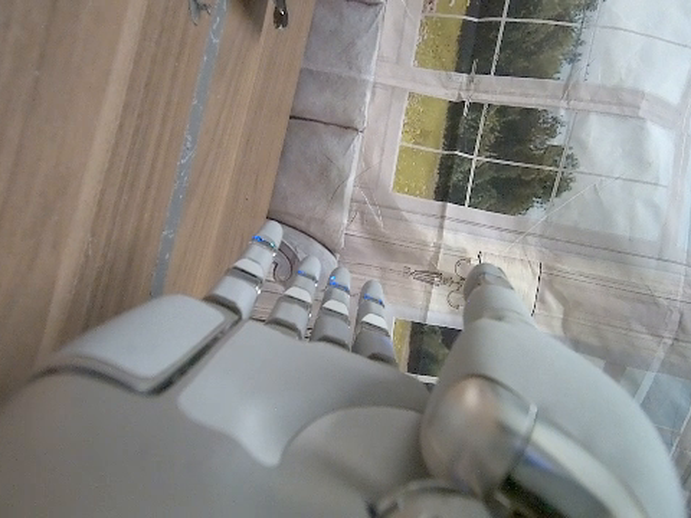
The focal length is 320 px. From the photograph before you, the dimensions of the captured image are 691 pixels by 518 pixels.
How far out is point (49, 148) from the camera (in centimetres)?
14.3

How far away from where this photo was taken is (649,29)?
0.47 metres

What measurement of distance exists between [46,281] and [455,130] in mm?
530

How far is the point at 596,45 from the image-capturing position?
0.48 meters

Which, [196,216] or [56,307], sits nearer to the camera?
[56,307]

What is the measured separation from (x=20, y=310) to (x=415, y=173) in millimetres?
485

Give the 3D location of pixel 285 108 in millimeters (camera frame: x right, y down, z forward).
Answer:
(-89, -210, 495)

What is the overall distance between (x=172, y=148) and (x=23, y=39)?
0.11 metres

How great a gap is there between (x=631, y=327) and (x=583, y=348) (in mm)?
74

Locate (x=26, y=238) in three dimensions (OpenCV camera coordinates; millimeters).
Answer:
(-136, -8, 140)

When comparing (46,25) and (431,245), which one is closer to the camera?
(46,25)

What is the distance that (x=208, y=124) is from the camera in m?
0.27

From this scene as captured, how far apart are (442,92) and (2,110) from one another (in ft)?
1.75

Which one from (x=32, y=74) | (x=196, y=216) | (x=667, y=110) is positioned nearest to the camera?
(x=32, y=74)

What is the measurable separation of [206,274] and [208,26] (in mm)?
199

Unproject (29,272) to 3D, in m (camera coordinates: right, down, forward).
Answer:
(-0.139, 0.006, 0.145)

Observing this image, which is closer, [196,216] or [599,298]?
[196,216]

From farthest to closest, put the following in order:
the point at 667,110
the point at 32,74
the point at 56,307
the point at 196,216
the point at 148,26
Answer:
the point at 667,110
the point at 196,216
the point at 148,26
the point at 56,307
the point at 32,74

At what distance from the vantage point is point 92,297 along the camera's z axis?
18.5cm

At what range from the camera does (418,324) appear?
540 mm

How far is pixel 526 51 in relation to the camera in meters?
0.49

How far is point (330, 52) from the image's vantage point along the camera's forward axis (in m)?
0.53

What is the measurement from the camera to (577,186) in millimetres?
494
